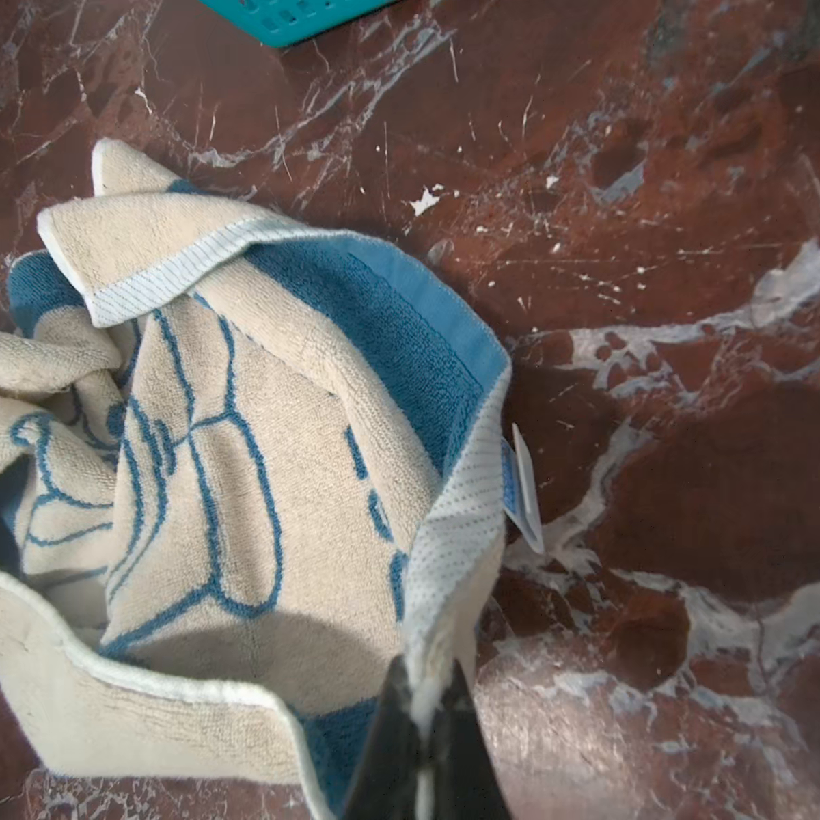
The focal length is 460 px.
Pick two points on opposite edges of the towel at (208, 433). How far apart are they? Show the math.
Real span ≈ 23.1 cm
Endpoints: (52, 769), (305, 226)
Span in the image = √((305 − 52)² + (769 − 226)²) = 599 px
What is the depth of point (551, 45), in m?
0.179
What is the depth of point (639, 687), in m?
0.140
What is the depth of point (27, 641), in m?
0.203
